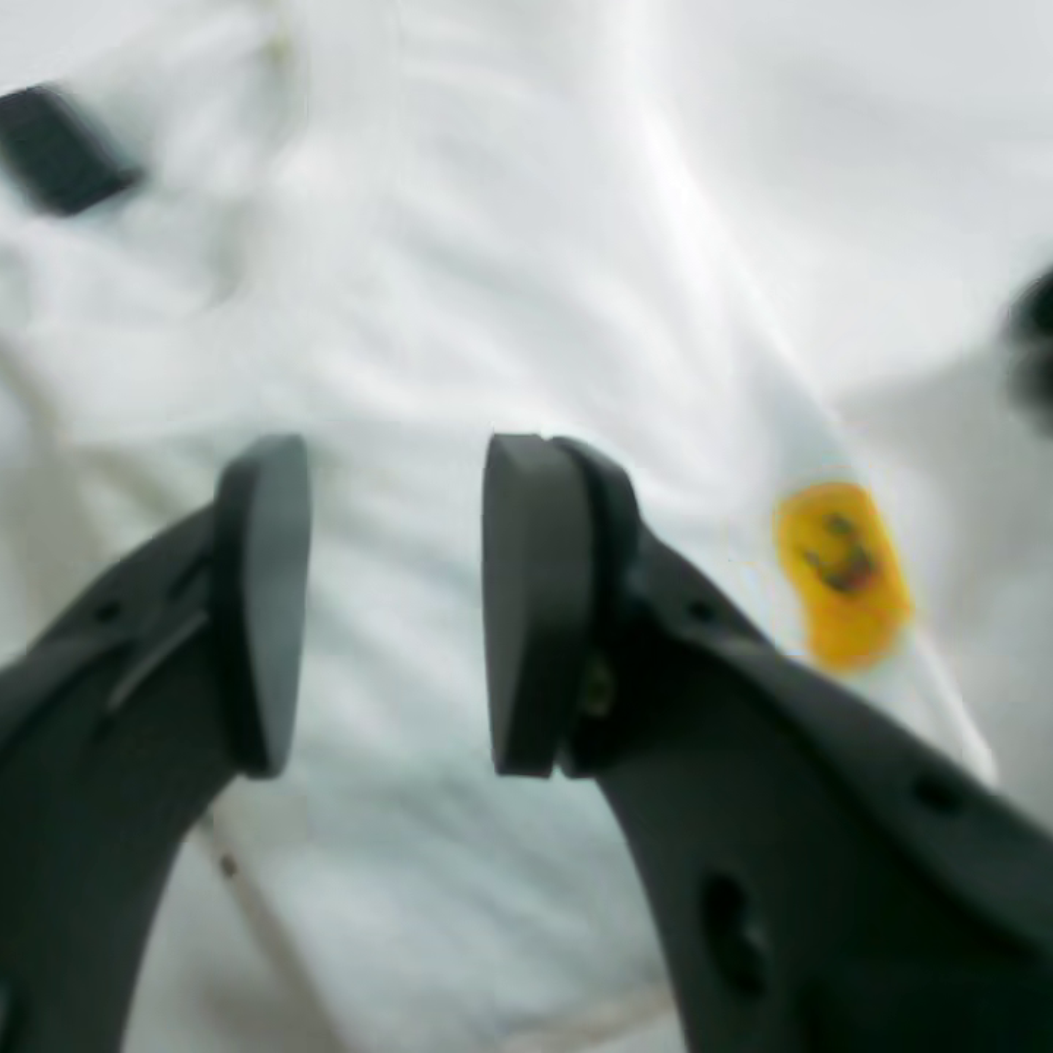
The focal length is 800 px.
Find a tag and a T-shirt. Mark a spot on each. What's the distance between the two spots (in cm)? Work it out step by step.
Tag: at (54, 146), depth ≈ 20.8 cm
T-shirt: at (461, 265), depth ≈ 20.8 cm
Difference across the image ≈ 11.2 cm
Depth difference = 20.8 - 20.8 = 0.0 cm
Distance = sqrt(difference across the image^2 + depth difference^2) = sqrt(11.2^2 + 0.0^2) = 11.2 cm
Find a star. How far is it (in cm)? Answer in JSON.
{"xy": [843, 576], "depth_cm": 20.6}
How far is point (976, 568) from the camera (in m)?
0.21
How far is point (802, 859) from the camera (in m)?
0.06
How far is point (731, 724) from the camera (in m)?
0.07
